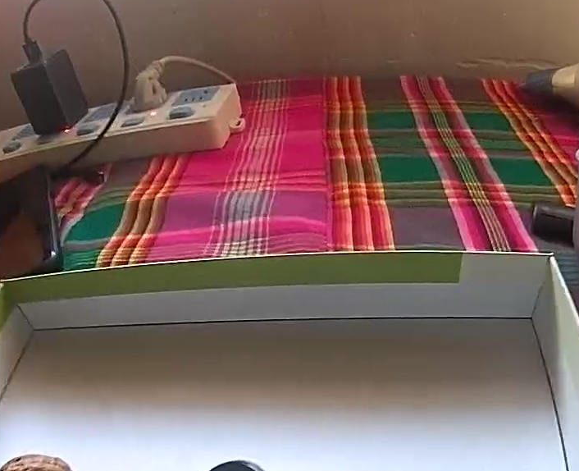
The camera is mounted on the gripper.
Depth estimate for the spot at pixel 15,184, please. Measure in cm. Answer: The camera is 36.4 cm from the spot at pixel 15,184.
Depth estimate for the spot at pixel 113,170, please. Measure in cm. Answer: The camera is 36.7 cm from the spot at pixel 113,170.
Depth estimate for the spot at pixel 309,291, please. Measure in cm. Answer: The camera is 20.1 cm from the spot at pixel 309,291.
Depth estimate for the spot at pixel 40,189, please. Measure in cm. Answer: The camera is 34.3 cm from the spot at pixel 40,189.
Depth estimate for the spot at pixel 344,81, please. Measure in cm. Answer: The camera is 45.2 cm from the spot at pixel 344,81.
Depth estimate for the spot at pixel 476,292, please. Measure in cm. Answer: The camera is 19.2 cm from the spot at pixel 476,292.
